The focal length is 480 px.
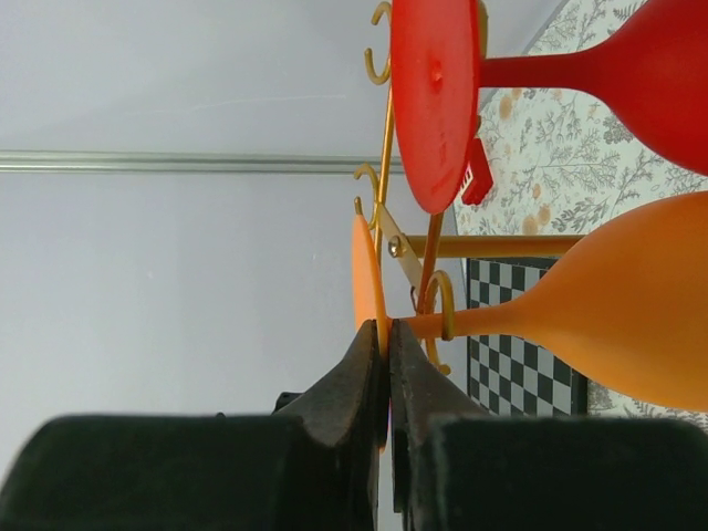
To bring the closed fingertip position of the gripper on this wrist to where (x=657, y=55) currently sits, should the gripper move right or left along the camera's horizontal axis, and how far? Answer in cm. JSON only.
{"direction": "right", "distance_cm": 7.3}

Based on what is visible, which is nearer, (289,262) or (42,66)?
(42,66)

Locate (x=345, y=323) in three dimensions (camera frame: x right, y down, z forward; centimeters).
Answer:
(-1.5, 11.5, 95.4)

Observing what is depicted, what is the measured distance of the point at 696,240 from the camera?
0.134 metres

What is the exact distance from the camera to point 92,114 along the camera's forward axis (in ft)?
2.612

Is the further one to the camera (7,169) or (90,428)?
(7,169)

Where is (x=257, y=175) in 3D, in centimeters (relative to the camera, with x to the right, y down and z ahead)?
(-19.4, -18.2, 98.9)

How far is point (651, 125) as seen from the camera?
0.444 ft

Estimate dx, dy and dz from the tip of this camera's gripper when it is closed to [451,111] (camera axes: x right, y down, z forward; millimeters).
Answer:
(13, -57, -35)

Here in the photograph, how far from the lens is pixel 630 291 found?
0.449 feet

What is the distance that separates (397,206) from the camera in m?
1.032

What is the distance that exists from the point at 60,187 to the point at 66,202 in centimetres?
3.2

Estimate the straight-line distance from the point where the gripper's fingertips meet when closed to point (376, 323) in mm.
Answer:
14

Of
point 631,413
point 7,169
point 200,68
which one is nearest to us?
point 631,413

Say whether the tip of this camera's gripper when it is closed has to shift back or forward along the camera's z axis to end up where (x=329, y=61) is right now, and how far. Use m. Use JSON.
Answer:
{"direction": "forward", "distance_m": 0.551}

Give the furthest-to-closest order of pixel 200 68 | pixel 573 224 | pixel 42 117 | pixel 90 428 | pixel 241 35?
1. pixel 42 117
2. pixel 200 68
3. pixel 241 35
4. pixel 573 224
5. pixel 90 428

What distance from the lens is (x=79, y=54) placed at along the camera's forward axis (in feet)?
2.166

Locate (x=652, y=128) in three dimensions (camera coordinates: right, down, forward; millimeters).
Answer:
(89, -41, 136)

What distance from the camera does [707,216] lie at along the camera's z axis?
13.8 cm

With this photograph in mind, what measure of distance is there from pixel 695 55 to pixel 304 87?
0.697 m

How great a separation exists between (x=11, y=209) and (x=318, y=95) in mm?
588

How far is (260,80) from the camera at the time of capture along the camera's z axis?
73.4 cm

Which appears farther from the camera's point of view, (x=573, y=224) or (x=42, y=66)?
(x=42, y=66)

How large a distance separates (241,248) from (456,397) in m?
0.899

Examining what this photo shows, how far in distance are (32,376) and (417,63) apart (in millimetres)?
931

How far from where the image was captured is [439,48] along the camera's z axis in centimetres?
11.7

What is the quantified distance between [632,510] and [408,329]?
0.102 metres
